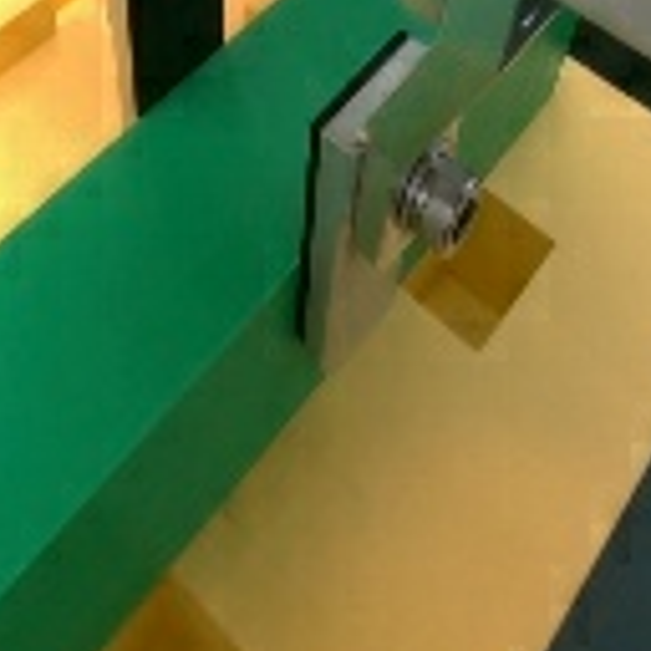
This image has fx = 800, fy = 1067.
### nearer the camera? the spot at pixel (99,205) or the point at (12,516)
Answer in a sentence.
The nearer to the camera, of the spot at pixel (99,205) and the point at (12,516), is the point at (12,516).

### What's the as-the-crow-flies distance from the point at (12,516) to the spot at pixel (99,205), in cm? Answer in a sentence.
The actual distance between the point at (12,516) and the spot at pixel (99,205) is close to 4.4 centimetres.

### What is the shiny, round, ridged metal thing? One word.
Fastener

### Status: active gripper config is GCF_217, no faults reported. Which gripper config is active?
The active gripper config is GCF_217.

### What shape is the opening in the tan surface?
Roughly square

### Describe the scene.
A long green beam runs diagonally across the view, with a flat metallic piece and a shiny round fastener near its upper end. Beneath it is a tan surface with a square-cornered opening. Dark areas show at the edges, and the upper left is brightly lit in yellow.

